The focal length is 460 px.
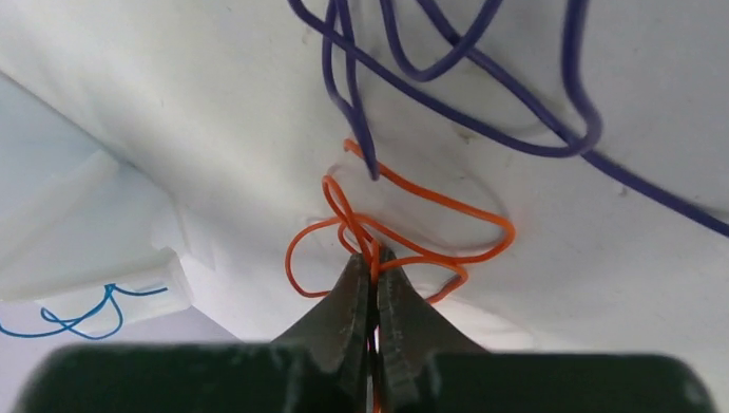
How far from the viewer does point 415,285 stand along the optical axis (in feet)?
0.505

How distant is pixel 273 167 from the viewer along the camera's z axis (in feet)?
0.481

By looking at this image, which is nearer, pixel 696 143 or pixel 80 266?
pixel 696 143

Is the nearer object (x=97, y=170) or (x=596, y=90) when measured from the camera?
(x=596, y=90)

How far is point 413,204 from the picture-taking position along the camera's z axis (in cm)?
11.7

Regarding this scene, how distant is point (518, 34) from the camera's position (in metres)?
0.066

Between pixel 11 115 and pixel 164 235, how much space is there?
0.311 feet

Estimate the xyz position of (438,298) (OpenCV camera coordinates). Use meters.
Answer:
(0.024, 0.030, 0.149)

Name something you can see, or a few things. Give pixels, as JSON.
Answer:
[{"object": "orange cable", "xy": [396, 240]}]

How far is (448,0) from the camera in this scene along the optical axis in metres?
0.068

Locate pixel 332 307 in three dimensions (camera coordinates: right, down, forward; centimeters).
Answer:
(-0.6, 2.1, 9.5)

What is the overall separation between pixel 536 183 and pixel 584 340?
0.060m

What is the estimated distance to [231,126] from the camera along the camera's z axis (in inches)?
5.52

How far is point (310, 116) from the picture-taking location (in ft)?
0.370

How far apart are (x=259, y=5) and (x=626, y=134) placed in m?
0.072

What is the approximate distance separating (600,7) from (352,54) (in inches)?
1.70

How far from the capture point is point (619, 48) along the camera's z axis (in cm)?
5.9
